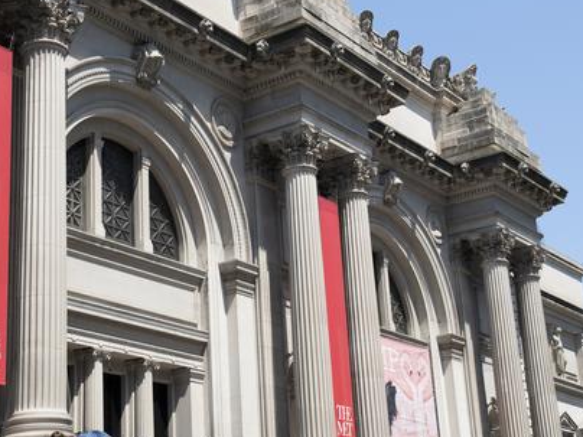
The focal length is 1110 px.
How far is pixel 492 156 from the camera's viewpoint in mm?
38207

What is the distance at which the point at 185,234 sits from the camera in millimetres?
27705

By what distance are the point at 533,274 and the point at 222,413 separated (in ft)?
57.8

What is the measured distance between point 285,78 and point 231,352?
7.33 metres

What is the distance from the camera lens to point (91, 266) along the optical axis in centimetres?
2421

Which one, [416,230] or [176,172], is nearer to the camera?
[176,172]

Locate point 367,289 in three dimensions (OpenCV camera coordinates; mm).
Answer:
(2026, 1896, 29950)

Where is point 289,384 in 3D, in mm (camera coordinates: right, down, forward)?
(-55, 4176, 27989)

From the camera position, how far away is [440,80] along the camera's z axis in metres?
40.7

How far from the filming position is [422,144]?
37570mm

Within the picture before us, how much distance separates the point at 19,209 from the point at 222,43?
8.81 meters

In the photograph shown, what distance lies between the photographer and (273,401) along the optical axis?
27.2 meters

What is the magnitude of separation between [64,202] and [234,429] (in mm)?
7927

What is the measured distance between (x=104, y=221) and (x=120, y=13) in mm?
4908

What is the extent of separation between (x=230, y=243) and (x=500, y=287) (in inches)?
504

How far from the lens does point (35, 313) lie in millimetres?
20180

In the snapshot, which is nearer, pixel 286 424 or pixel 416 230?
pixel 286 424

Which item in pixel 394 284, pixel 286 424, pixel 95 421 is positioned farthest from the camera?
pixel 394 284

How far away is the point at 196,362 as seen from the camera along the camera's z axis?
26.6 metres

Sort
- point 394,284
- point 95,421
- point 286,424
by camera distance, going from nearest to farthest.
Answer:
point 95,421 < point 286,424 < point 394,284

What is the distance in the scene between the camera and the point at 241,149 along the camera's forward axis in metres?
29.5

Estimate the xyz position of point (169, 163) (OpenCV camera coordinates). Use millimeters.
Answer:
(-3034, -1366, 27568)
